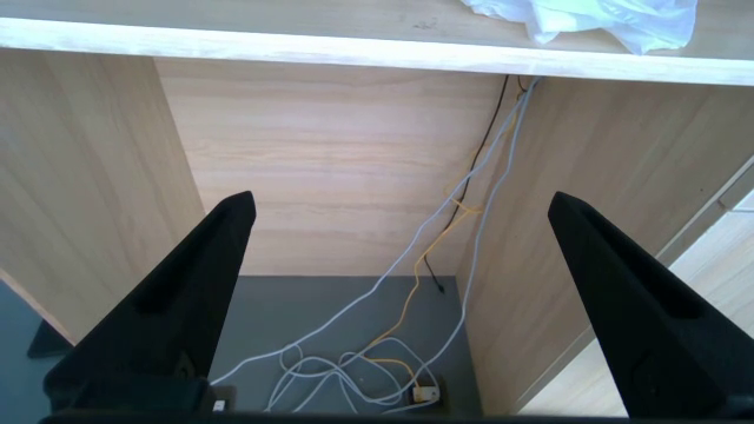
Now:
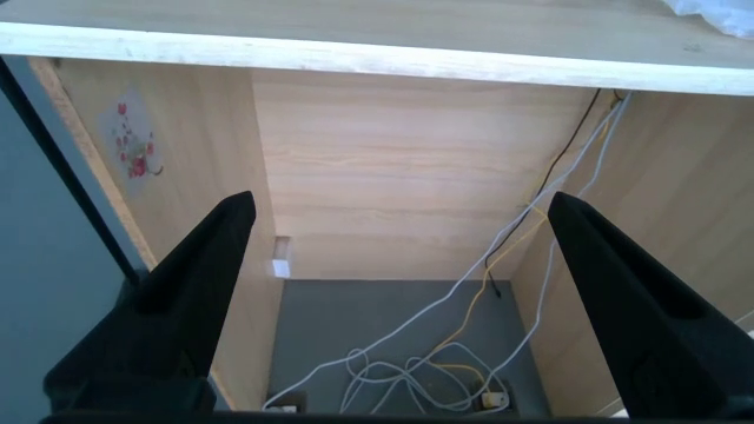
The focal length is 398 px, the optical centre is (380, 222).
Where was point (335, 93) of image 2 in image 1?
[243, 87]
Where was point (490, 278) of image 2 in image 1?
[431, 274]
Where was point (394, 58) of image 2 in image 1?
[41, 25]
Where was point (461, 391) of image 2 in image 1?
[392, 386]
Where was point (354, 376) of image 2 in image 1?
[285, 370]
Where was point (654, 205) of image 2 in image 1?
[551, 195]
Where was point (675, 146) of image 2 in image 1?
[566, 136]
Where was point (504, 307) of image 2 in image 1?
[446, 303]
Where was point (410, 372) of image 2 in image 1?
[342, 367]
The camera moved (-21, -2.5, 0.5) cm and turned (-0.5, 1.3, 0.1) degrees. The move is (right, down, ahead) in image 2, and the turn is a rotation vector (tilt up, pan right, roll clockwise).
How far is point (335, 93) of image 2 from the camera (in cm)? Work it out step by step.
In image 1: (243, 87)
Lens distortion: small
With the camera's turn undone = (243, 87) rotated by (0.5, -1.3, -0.1) degrees = (232, 82)
Disparity in x = 232 - 335 = -103 px
Pixels from centre = 232 - 380 = -148 px
Depth = (focal length * move right - pixels from centre * move ahead) / disparity = (398 * (-21) - (-148) * 0.5) / (-103) = (-8358 - (-74)) / (-103) = -8284 / (-103) = 80.4 cm
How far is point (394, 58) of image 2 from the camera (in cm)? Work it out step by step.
In image 1: (41, 25)
Lens distortion: small
With the camera's turn undone = (41, 25) rotated by (0.5, -1.3, -0.1) degrees = (23, 17)
Disparity in x = 23 - 394 = -371 px
Pixels from centre = 23 - 380 = -357 px
Depth = (focal length * move right - pixels from centre * move ahead) / disparity = (398 * (-21) - (-357) * 0.5) / (-371) = (-8358 - (-178.5)) / (-371) = -8179.5 / (-371) = 22.0 cm
